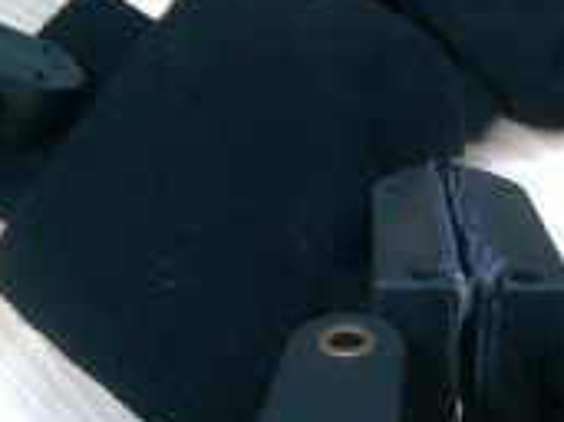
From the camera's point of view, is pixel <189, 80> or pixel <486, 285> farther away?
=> Depth comparison of pixel <486, 285> and pixel <189, 80>: the farther is pixel <189, 80>.
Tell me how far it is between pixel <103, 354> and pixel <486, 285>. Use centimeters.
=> Pixel <486, 285> lies at a distance from pixel <103, 354> of about 8.7 cm.
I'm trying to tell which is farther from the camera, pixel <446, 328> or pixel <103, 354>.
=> Out of pixel <446, 328> and pixel <103, 354>, the one further from the camera is pixel <103, 354>.
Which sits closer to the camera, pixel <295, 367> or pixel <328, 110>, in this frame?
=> Weighing pixel <295, 367> against pixel <328, 110> for camera distance, the nearer is pixel <295, 367>.
